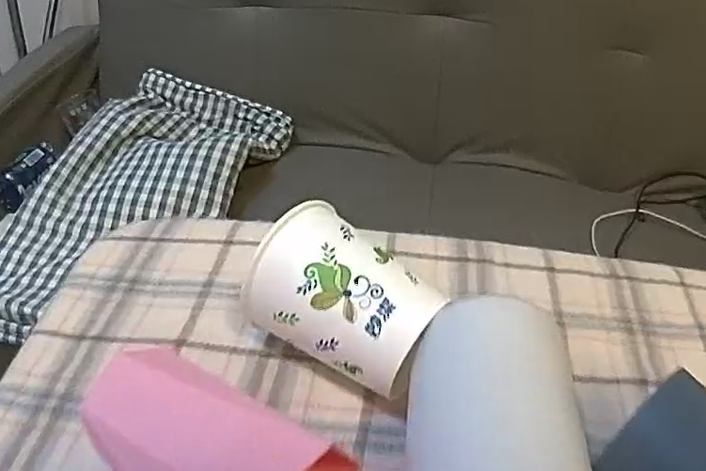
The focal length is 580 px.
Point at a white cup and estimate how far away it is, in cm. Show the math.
Position in the image: (323, 288)
Edge pixels: (260, 244), (416, 341)
Apparent span = √((416 − 260)² + (341 − 244)²) = 184 px
Physical span ≈ 8.1 cm
Distance from the camera = focal length × physical span / apparent span = 580 × 8.1 / 184 = 25.5 cm
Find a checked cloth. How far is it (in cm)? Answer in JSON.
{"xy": [162, 152], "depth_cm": 74.1}
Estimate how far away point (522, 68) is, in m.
0.764
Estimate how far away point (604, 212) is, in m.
0.765
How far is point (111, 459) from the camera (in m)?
0.211
